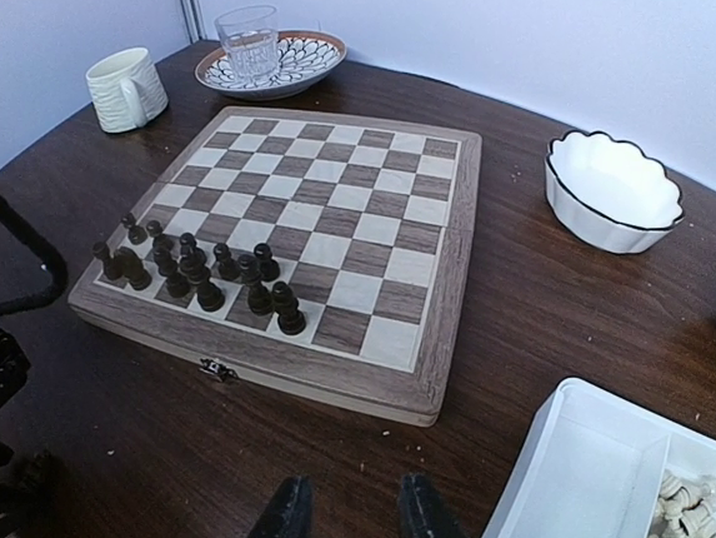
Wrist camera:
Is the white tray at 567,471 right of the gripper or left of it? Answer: Right
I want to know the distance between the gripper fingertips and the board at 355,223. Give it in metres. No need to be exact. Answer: 0.24 metres
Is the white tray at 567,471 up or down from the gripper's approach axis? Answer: Down
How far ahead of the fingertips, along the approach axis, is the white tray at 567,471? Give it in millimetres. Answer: 84 millimetres
